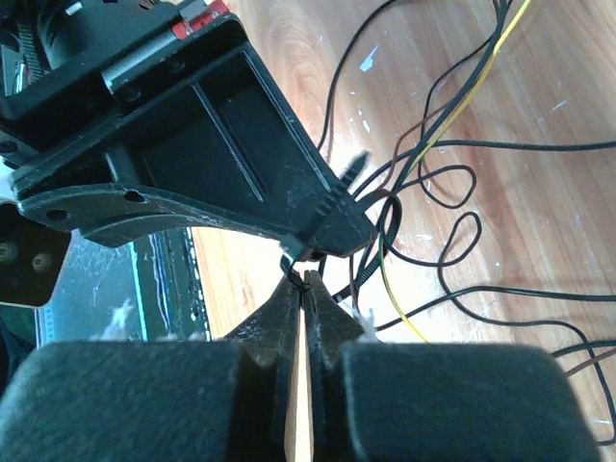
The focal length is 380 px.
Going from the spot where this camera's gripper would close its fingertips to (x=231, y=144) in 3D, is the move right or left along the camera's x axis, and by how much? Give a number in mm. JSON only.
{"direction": "left", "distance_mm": 19}

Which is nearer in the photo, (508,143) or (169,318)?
(508,143)

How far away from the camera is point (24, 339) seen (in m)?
0.825

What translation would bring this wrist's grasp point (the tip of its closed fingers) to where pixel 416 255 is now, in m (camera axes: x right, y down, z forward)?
(0.072, -0.004, 0.071)

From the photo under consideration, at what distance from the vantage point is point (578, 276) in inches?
6.68

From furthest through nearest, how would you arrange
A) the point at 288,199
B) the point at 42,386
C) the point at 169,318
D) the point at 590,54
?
the point at 169,318 > the point at 590,54 > the point at 288,199 > the point at 42,386

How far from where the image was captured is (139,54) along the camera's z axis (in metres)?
0.118

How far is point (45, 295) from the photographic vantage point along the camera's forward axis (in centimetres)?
18.0

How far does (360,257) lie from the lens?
0.798ft

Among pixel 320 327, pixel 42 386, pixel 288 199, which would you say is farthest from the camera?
pixel 288 199

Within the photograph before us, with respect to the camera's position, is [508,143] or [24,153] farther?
[508,143]

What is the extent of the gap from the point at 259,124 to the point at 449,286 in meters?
0.141

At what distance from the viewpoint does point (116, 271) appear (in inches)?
19.06

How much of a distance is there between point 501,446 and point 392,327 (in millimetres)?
210

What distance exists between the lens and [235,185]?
127 millimetres

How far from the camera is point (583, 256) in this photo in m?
0.168

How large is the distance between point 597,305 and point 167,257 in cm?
37.0

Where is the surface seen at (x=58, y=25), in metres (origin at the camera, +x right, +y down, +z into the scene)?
(-0.092, -0.076, 0.138)

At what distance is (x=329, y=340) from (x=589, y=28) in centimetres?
19.0

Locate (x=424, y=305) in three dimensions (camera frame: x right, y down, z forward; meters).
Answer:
(0.069, 0.045, 0.216)

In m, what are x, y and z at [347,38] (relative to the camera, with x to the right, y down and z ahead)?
(0.029, -0.130, 0.254)

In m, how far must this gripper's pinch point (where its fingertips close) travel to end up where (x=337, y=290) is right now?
0.114

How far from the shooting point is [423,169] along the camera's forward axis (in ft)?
0.716

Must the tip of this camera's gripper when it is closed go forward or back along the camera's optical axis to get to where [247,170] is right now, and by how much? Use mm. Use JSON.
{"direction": "back", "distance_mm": 22}

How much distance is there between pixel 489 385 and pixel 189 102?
0.412 ft

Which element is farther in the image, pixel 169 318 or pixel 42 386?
pixel 169 318

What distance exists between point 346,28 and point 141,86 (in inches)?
7.17
